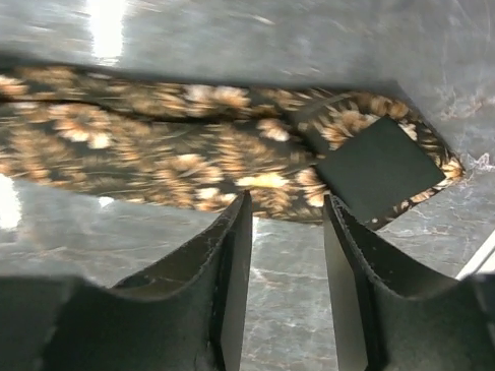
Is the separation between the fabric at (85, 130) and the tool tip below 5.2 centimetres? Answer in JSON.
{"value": false}

